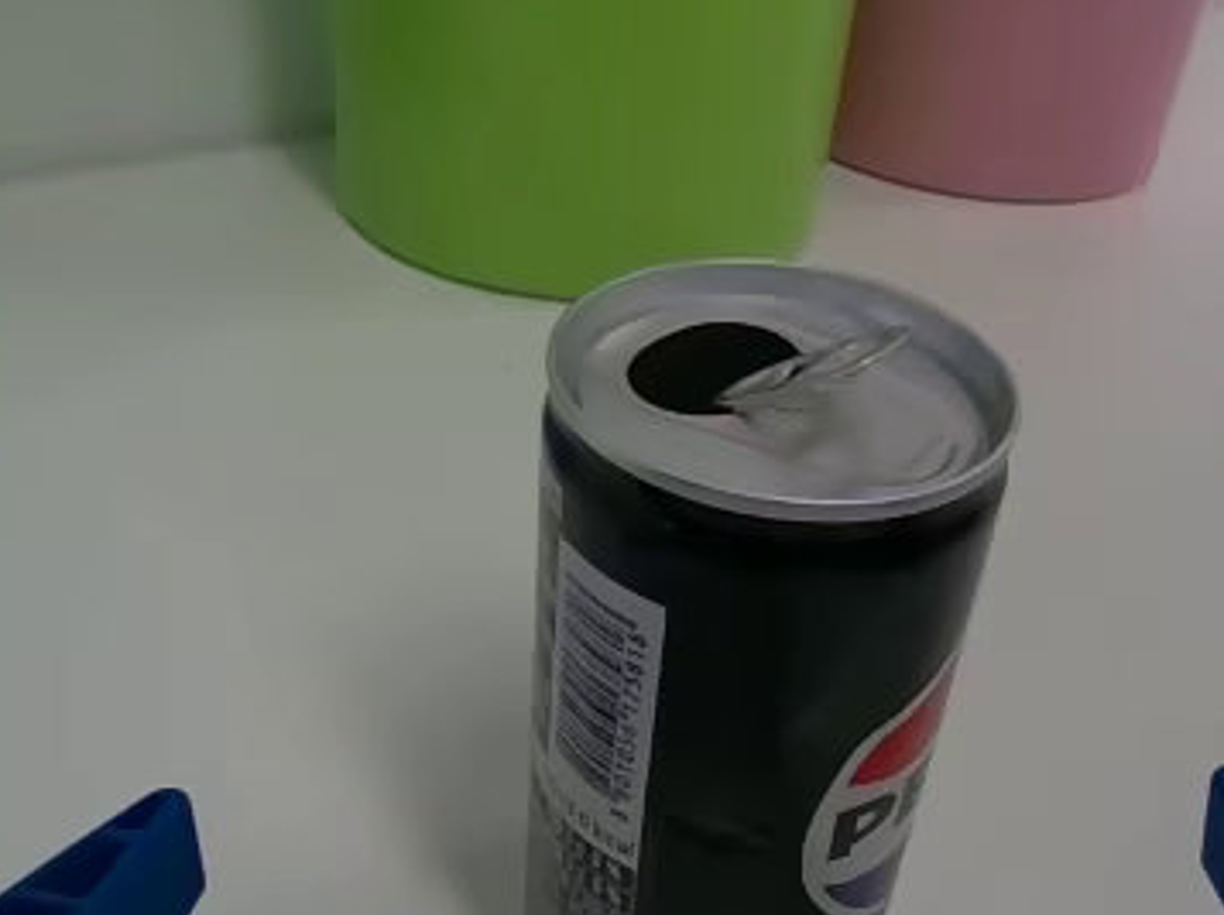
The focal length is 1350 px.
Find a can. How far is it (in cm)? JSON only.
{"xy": [762, 556], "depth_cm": 13.3}
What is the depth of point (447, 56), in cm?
34.1
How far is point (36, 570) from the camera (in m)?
0.263
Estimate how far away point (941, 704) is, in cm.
16.0
